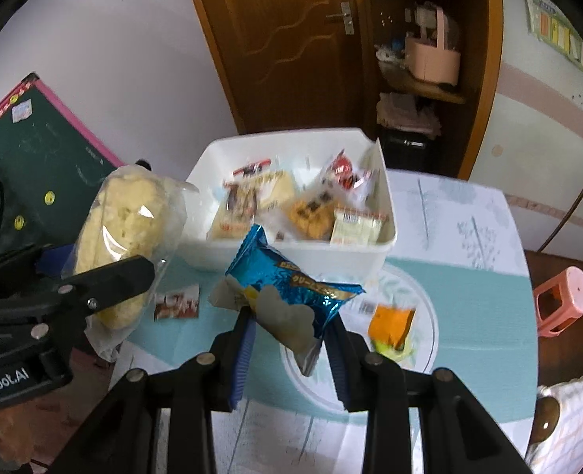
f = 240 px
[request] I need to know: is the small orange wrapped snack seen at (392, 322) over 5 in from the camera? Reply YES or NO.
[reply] YES
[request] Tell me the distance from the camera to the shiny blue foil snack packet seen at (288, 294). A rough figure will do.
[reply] approximately 4 in
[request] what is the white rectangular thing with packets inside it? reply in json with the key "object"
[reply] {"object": "plastic bin"}
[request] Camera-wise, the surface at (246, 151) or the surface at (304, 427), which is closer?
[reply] the surface at (304, 427)
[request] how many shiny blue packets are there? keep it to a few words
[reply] just one
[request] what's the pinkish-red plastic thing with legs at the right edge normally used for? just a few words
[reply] sitting on
